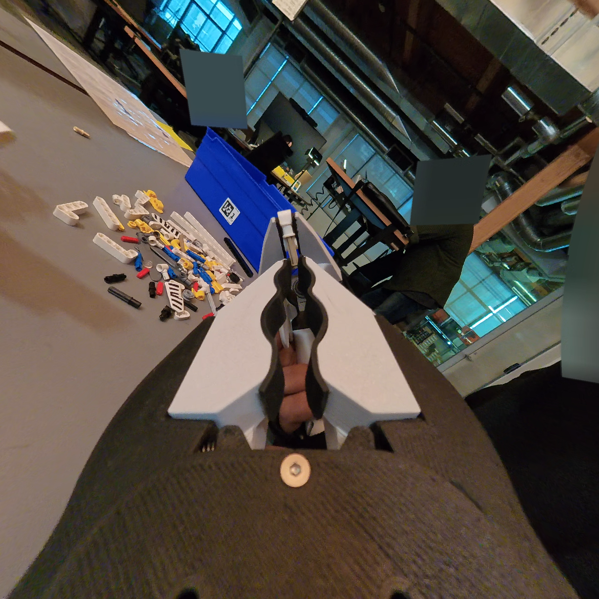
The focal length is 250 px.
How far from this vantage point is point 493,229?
94.39 inches

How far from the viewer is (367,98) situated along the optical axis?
464.9 centimetres

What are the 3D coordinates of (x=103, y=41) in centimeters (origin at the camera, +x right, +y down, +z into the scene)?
(-272.6, -359.4, 349.9)

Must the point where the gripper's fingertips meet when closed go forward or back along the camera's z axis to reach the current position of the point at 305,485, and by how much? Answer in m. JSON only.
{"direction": "back", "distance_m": 0.103}

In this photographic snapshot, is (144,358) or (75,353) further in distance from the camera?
(144,358)

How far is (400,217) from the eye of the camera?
152.1cm

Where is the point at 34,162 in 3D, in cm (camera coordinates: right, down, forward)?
(-23.9, -12.4, 22.6)

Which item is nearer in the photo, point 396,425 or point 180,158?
point 396,425

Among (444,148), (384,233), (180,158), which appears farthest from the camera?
(444,148)

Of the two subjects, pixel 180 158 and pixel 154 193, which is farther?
pixel 180 158

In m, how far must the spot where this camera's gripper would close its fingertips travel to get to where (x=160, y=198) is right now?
0.318

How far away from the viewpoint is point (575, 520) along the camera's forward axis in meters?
0.150

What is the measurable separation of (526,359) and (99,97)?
3.549 metres

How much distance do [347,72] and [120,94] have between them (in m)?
5.668

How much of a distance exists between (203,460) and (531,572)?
0.195 feet

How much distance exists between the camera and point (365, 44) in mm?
3950

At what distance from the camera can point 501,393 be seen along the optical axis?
263 millimetres

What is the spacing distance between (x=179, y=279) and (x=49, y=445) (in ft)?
0.554

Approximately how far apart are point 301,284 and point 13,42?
0.577 meters

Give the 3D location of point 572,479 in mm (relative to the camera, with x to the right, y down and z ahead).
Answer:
(180, 118, 165)

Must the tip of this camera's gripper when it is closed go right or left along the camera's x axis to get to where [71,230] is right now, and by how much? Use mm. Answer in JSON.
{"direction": "left", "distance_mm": 186}

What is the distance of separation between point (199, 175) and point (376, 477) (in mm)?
548

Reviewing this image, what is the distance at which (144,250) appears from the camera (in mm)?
248

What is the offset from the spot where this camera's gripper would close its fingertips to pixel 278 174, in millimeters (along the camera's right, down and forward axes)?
(-320, -1886, 3661)

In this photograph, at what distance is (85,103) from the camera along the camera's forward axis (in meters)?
0.392

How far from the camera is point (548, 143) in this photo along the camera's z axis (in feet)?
7.162

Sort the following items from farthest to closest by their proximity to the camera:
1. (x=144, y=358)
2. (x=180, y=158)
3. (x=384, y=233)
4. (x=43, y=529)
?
(x=384, y=233), (x=180, y=158), (x=144, y=358), (x=43, y=529)
